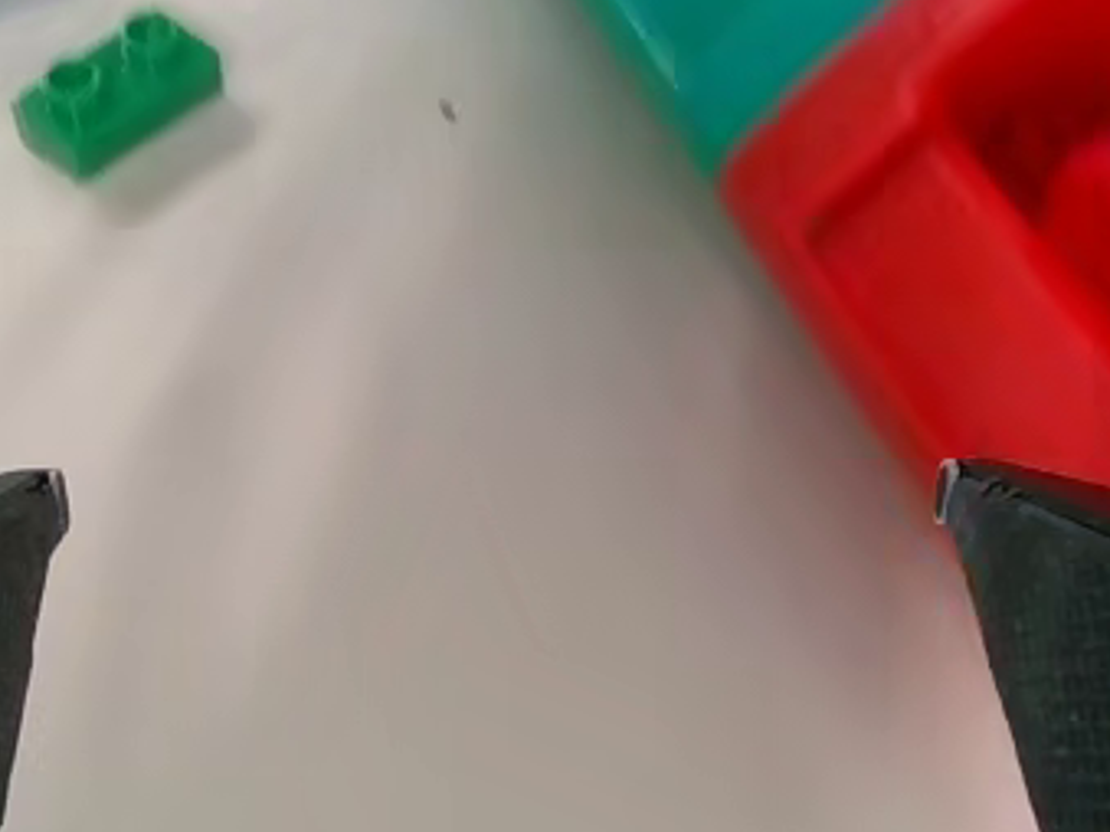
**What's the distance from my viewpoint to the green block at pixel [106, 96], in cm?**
Approximately 20.7cm.

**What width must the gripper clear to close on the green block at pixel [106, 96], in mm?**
Approximately 16mm.

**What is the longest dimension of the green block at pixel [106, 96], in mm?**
Approximately 33mm.

